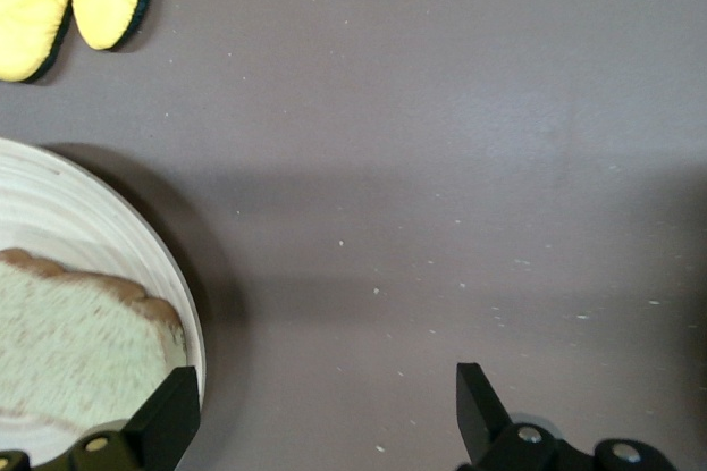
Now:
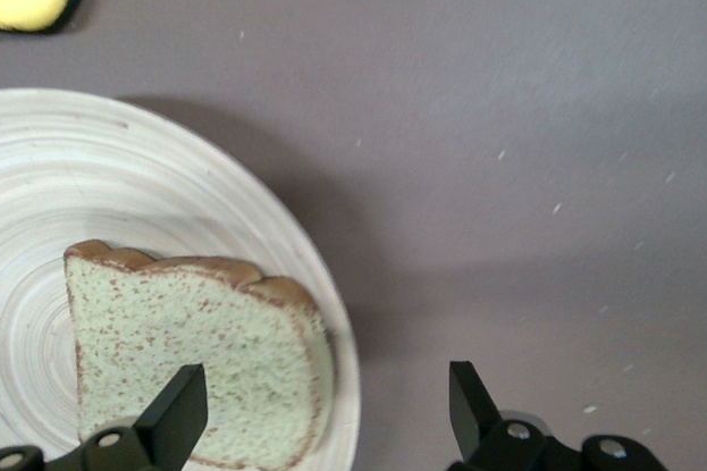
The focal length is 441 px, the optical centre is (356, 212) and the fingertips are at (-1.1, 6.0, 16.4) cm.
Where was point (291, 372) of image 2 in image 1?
[153, 369]
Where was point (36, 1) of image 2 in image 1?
[15, 63]
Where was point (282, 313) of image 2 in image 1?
[151, 325]
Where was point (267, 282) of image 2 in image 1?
[146, 300]
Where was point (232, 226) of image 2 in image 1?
[128, 256]
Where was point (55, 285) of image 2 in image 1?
out of view
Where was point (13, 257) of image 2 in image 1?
out of view
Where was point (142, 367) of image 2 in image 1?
[39, 352]
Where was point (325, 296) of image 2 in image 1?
[186, 318]
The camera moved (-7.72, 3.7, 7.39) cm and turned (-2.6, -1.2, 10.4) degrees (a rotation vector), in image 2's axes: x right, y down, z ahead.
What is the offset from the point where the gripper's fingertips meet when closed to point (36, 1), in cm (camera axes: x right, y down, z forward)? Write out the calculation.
In image 1: (15, 63)
Lens distortion: small
With the camera's turn undone = (15, 63) rotated by (2.6, 1.2, -10.4) degrees = (2, 107)
Shift in y = 107 − 1 = 106 px
Pixels from centre = 107 − 212 = -105 px
Depth = (focal length × move down − pixels from centre × move ahead) / shift = (441 × 3.7 − (-105) × 7.39) / 106 = (1631.7 − (-775.95)) / 106 = 2407.65 / 106 = 22.7 cm
Right of the camera ≈ -16.7 cm
Down from the camera ≈ -11.0 cm
From the fingertips = (right, down, depth) − fingertips = (-16.7, -11.0, 22.7) − (-1.1, 6.0, 16.4) = (-15.6, -17.0, 6.3) cm
Between the fingers? no
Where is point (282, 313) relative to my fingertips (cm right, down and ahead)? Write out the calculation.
In image 1: (151, 325)
Lens distortion: small
With the camera's turn undone = (151, 325) rotated by (2.6, 1.2, -10.4) degrees = (186, 337)
Shift in x = 186 − 282 = -96 px
Pixels from centre = 186 − 356 = -170 px
Depth = (focal length × move right − pixels from centre × move ahead) / shift = (441 × (-7.72) − (-170) × 7.39) / (-96) = (-3404.52 − (-1256.3)) / (-96) = -2148.22 / (-96) = 22.4 cm
Right of the camera = (x − centre x) × depth / focal length = (282 − 356) × 22.4 / 441 = -3.8 cm
Down from the camera = (y − centre y) × depth / focal length = (313 − 212) × 22.4 / 441 = 5.1 cm
From the fingertips = (right, down, depth) − fingertips = (-3.8, 5.1, 22.4) − (-1.1, 6.0, 16.4) = (-2.7, -0.9, 6.0) cm
Between the fingers? no
